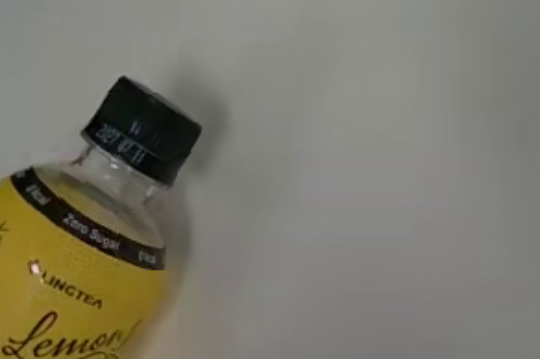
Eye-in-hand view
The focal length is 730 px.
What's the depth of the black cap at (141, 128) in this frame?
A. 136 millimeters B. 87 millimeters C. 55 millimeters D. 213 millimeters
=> D
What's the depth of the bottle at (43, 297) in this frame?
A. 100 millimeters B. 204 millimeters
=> B
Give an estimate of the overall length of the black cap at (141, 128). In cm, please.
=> 2.9 centimeters
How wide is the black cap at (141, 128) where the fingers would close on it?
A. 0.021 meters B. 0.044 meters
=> A
